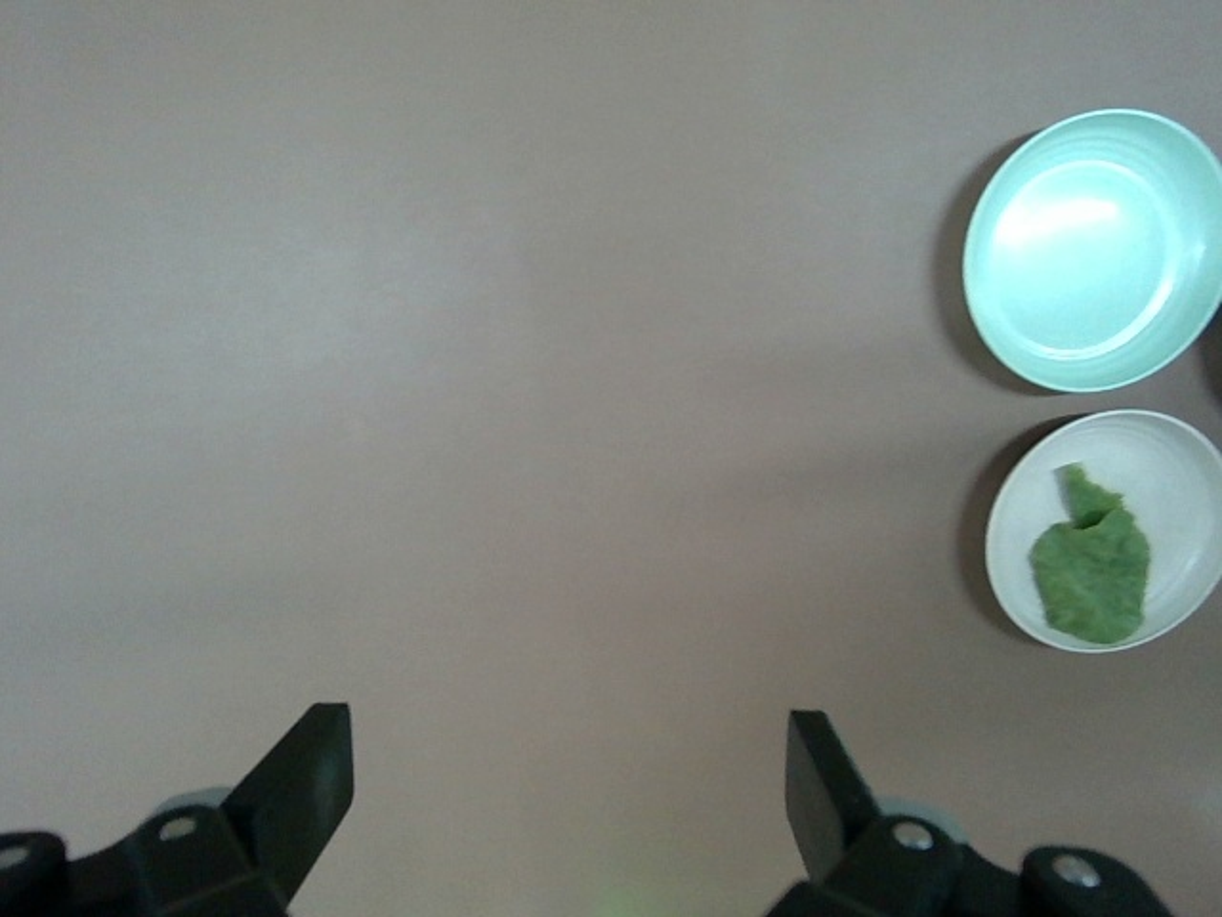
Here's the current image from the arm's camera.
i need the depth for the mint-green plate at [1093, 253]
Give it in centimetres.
55.3 cm

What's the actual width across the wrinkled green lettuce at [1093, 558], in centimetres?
9.1 cm

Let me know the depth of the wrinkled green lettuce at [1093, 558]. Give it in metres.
0.586 m

